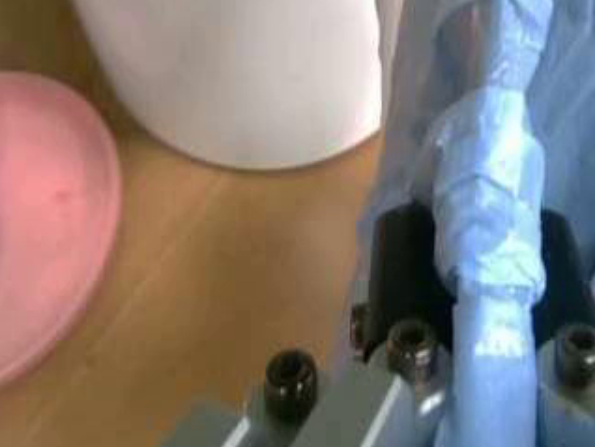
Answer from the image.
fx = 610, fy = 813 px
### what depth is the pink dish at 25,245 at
approximately 52.5 centimeters

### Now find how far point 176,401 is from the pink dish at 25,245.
approximately 15.6 centimeters

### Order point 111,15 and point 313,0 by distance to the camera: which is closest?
point 313,0

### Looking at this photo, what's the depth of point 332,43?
approximately 43.3 centimeters

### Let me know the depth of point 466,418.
approximately 8.5 centimeters

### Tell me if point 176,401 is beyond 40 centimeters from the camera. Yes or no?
yes

